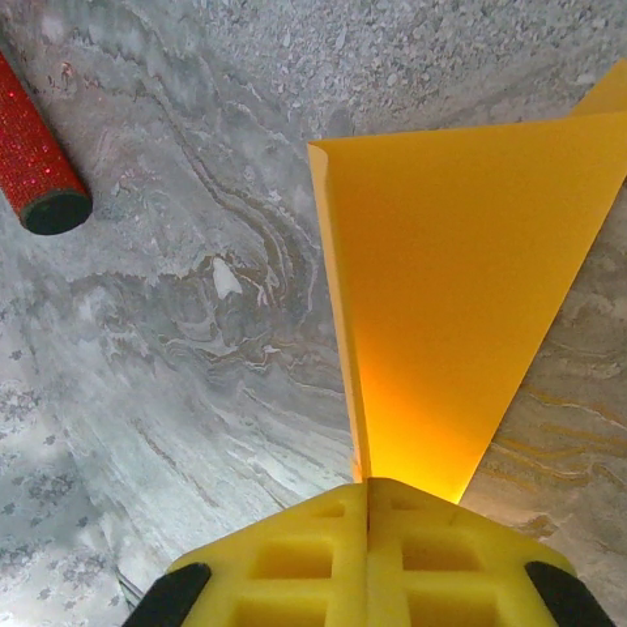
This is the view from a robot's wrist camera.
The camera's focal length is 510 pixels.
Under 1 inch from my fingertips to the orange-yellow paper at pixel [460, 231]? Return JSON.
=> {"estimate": false}
